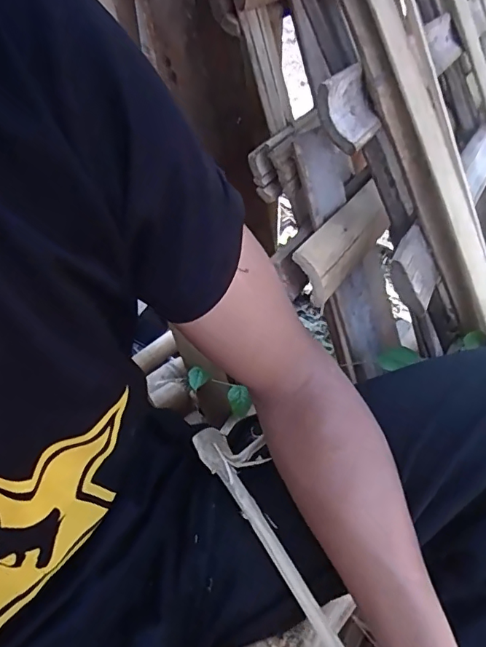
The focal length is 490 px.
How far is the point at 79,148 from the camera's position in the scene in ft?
0.603

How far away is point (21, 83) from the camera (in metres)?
0.168

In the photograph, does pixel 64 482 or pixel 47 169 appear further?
pixel 64 482

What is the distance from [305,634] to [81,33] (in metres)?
0.413

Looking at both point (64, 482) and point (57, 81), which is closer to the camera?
point (57, 81)

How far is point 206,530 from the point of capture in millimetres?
393

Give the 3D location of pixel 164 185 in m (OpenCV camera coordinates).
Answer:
(-0.036, -0.062, 0.223)

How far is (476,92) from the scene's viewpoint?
2.011ft

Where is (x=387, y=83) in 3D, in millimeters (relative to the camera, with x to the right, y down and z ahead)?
(103, -172, 358)

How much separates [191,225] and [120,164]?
0.056 metres

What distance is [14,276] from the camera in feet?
0.607

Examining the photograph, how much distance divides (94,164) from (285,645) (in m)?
0.371

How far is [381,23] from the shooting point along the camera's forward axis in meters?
0.345

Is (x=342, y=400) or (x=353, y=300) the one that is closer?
(x=342, y=400)

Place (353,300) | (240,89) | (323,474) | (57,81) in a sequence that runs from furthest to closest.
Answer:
(240,89) → (353,300) → (323,474) → (57,81)

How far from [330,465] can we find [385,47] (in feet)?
0.953

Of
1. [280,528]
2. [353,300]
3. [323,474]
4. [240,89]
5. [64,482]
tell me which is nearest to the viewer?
[64,482]

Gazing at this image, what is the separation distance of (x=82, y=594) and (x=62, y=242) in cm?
24.4

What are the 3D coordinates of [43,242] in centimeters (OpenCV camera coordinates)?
(-7.7, -3.1, 18.9)

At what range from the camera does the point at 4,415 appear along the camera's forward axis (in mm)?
205

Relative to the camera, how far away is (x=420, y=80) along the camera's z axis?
1.180 feet

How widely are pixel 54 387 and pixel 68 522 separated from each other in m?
0.115

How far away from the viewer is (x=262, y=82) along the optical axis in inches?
15.93
